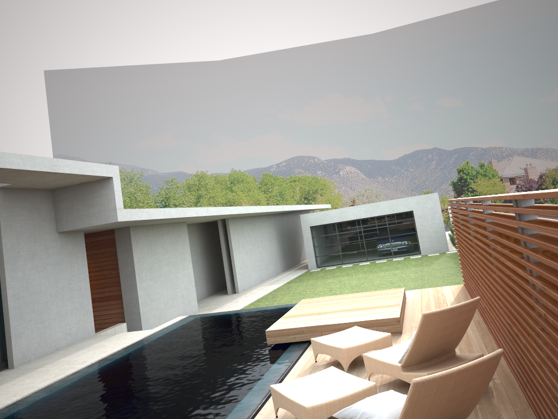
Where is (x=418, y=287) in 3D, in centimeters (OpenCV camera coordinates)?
(400, 223, 1439)

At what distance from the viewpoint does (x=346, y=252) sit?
24766 millimetres

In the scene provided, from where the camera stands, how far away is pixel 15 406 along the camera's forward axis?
6642mm

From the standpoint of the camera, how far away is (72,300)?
10.7m

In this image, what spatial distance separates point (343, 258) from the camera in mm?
24801

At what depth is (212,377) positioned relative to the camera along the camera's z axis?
21.3ft

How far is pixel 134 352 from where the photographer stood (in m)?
8.83

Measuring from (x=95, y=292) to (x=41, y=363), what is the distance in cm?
466

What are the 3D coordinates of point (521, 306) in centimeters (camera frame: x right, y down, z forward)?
(185, 73, 385)

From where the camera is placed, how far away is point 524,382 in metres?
4.24

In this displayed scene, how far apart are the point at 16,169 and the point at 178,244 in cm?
808

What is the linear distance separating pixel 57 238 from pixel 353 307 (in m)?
6.36

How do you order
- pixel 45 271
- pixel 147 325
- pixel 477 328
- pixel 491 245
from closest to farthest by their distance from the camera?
pixel 491 245 → pixel 477 328 → pixel 45 271 → pixel 147 325

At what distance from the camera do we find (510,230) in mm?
3610

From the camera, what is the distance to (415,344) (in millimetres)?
4615

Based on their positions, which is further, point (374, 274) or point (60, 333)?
point (374, 274)

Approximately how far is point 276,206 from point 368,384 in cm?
1704

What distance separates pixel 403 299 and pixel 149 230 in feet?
26.3

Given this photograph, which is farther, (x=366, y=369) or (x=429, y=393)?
(x=366, y=369)

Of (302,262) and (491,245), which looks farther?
(302,262)

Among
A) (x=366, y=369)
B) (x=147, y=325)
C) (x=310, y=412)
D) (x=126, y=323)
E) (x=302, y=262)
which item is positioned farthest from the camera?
(x=302, y=262)

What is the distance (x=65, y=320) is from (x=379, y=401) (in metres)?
8.58

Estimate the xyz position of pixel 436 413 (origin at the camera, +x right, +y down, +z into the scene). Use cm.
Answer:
(95, 122, 309)
